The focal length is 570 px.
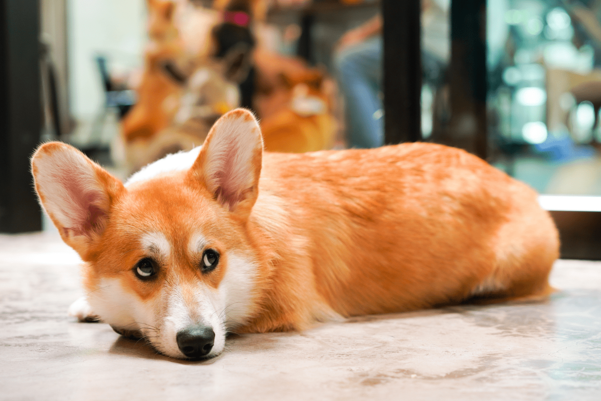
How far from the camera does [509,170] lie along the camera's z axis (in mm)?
3437

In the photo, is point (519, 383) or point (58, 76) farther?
point (58, 76)

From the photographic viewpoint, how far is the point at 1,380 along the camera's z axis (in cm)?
128

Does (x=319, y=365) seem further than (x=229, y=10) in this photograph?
No

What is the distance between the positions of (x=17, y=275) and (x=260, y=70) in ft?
9.22

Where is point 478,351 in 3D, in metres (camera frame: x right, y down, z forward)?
(0.47, 0.40, 1.49)

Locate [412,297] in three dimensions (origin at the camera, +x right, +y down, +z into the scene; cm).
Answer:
(38, 33, 195)

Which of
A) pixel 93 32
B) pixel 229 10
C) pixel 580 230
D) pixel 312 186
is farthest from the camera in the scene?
pixel 93 32

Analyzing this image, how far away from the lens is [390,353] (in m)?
1.48

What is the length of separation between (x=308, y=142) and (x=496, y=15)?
1765 millimetres

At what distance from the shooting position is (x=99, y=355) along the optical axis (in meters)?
1.48

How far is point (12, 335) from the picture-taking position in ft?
5.54

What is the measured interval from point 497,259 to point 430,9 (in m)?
1.82

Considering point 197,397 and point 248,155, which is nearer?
point 197,397

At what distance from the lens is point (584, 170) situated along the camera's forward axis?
360 cm

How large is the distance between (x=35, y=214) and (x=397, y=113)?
2.67m

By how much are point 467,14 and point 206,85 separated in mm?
2141

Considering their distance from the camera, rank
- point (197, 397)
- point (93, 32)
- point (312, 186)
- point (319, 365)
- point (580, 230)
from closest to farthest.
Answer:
point (197, 397)
point (319, 365)
point (312, 186)
point (580, 230)
point (93, 32)

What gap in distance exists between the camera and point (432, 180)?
2.06 metres

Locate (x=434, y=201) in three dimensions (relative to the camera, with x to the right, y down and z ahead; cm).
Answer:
(47, 0, 201)

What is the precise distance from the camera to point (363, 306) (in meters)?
1.91

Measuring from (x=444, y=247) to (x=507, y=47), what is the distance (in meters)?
1.94

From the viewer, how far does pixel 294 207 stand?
1848 millimetres
